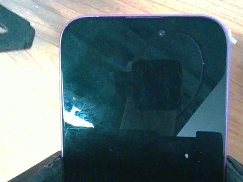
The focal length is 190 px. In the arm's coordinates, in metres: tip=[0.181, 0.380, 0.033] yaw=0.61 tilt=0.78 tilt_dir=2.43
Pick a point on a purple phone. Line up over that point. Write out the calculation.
Purple phone: at (144, 78)
Going straight down, the gripper lands at: (144, 161)
Error right in the picture ≈ 0.008 m
Error up in the picture ≈ 0.034 m
Picture right, in the arm's axes = (cos(yaw), sin(yaw)) = (cos(0.61), sin(0.61)) = (0.820, 0.573)
Picture up, in the arm's axes = (-sin(yaw), cos(yaw)) = (-0.573, 0.820)
Move = error right × picture right + error up × picture up = 0.008 × (0.820, 0.573) + 0.034 × (-0.573, 0.820) = (-0.013, 0.032) m
Target = tip + move = (0.181, 0.380) + (-0.013, 0.032) = (0.168, 0.412) m
Length of the move = √((-0.013)² + 0.032²) = 0.035 m
Lined up to begin with (within 0.02 m)? 0.035 ≥ 0.02, so no
